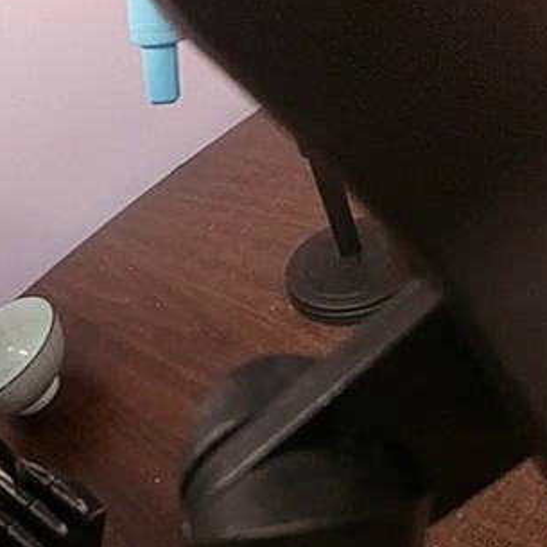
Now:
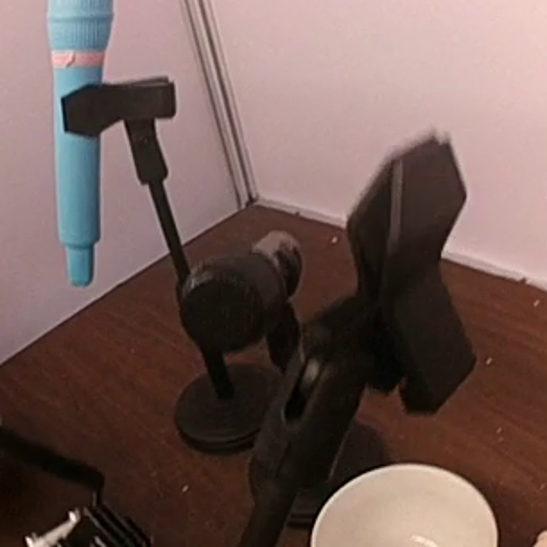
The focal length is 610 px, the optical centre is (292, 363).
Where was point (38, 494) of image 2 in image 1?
[118, 406]
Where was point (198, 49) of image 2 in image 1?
out of view
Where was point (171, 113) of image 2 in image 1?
out of view
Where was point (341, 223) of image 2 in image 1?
hidden
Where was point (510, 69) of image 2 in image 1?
out of view
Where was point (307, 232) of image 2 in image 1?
hidden
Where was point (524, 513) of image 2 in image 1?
out of view
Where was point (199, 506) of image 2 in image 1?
hidden
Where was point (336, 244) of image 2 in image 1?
hidden
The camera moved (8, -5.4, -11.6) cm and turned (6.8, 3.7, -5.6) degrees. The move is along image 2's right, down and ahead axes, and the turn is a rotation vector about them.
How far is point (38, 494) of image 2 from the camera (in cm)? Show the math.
Same point in image 1: (118, 406)
Lens distortion: too large to triangulate
Estimated depth ≈ 53.7 cm
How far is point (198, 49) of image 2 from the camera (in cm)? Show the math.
Same point in image 1: out of view, so can't triangulate
Estimated depth ≈ 82.1 cm
